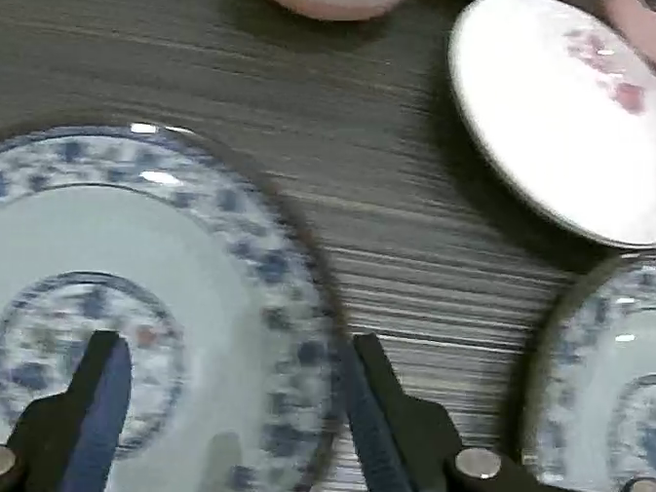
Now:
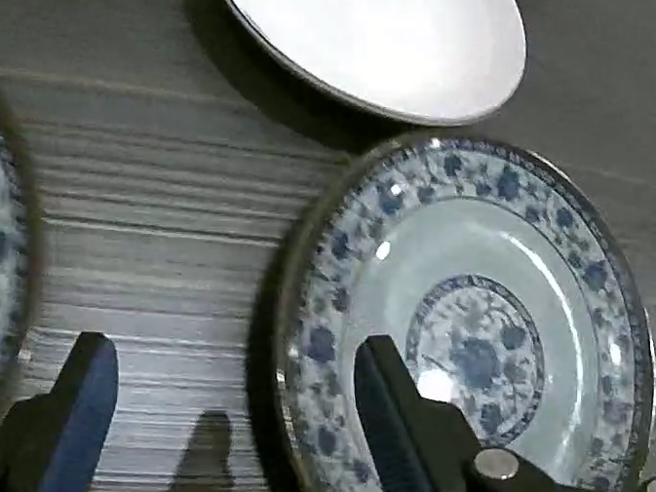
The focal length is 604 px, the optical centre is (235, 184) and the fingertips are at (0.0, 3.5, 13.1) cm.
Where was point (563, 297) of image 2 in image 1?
out of view
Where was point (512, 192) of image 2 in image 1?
out of view
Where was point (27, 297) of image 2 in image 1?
[338, 399]
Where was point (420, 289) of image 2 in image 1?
[619, 388]
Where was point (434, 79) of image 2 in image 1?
[630, 206]
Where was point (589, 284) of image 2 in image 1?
out of view
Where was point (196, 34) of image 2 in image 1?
[441, 163]
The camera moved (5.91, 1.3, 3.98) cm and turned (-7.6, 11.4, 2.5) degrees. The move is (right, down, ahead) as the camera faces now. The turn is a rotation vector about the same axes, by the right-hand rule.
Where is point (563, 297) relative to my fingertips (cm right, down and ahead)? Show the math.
Match in image 1: out of view, so can't triangulate
Estimated depth ~ 24.3 cm
Right of the camera ~ 15.0 cm
Down from the camera ~ 5.2 cm
Offset = (right, down, depth) - fingertips = (15.0, 5.2, 24.3) - (0.0, 3.5, 13.1) = (15.0, 1.7, 11.2) cm
Between the fingers? no
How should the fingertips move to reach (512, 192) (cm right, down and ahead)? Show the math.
Match in image 1: out of view, so can't triangulate
Estimated depth ~ 25.0 cm
Right of the camera ~ 12.4 cm
Down from the camera ~ 0.3 cm
Offset = (right, down, depth) - fingertips = (12.4, 0.3, 25.0) - (0.0, 3.5, 13.1) = (12.4, -3.2, 11.9) cm
Between the fingers? no
